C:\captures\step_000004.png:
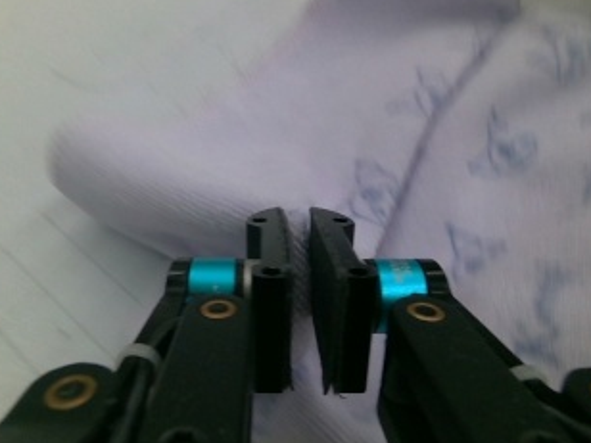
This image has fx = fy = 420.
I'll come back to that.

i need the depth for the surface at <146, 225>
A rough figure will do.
11 centimetres
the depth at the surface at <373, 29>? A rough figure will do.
21 centimetres
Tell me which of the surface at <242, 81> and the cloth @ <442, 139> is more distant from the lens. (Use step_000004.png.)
the surface at <242, 81>
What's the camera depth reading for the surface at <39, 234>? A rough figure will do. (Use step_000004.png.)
16 centimetres
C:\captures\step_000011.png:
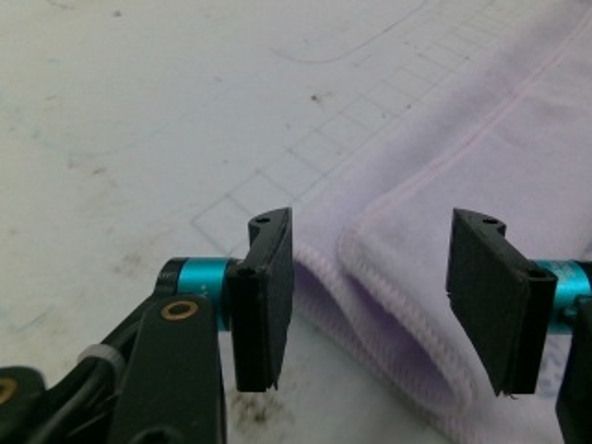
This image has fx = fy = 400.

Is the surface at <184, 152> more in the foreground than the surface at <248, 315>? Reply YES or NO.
NO
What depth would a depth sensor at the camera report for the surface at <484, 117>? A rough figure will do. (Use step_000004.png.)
19 centimetres
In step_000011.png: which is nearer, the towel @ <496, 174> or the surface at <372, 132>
the towel @ <496, 174>
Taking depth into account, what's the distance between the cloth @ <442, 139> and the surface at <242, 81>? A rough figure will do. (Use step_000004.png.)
10 centimetres
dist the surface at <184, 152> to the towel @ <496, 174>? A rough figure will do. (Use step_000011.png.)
15 centimetres
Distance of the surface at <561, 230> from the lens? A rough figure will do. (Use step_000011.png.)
16 centimetres
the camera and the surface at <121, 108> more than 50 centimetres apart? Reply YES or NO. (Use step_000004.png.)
NO
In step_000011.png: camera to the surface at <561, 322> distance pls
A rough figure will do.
7 centimetres
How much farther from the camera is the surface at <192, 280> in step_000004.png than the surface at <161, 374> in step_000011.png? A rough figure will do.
2 centimetres
